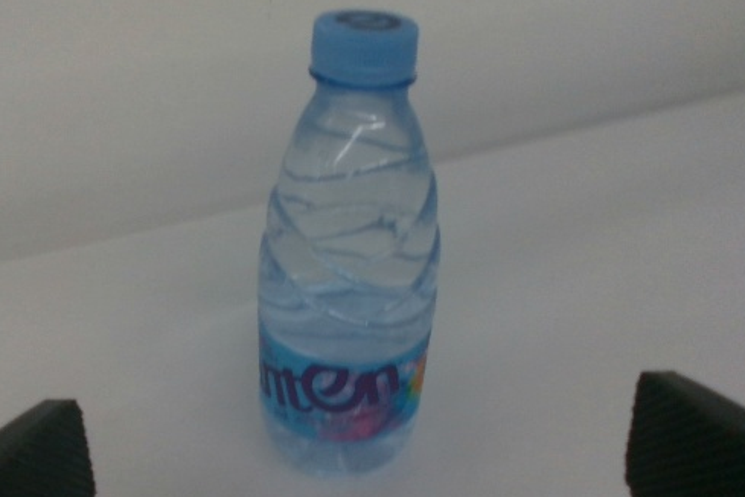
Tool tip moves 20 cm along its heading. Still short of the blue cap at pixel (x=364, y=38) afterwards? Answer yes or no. no
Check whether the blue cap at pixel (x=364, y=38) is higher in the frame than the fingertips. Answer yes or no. yes
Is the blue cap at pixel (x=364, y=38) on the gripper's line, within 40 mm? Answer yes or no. no
